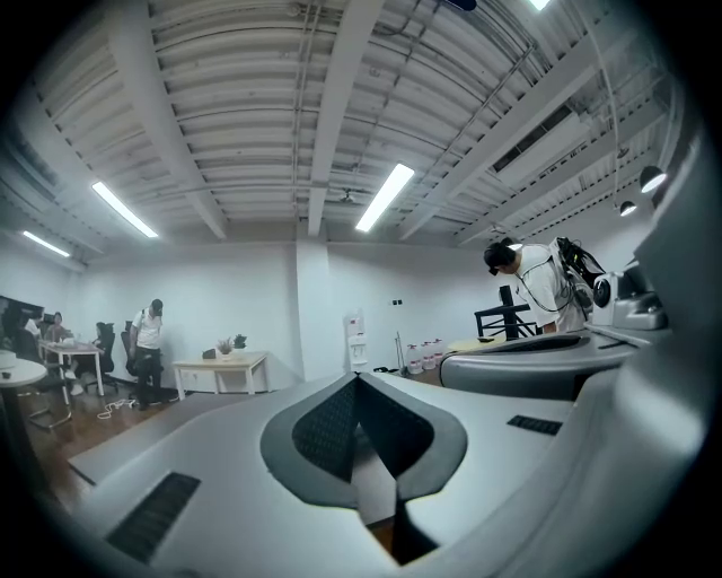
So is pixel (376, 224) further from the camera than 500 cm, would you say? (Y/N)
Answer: N
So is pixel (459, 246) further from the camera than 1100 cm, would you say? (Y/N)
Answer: N
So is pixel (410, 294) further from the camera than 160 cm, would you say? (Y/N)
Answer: Y
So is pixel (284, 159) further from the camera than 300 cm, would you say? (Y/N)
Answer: N
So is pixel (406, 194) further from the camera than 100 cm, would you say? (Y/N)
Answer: Y
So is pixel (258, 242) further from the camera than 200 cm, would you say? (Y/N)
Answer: Y
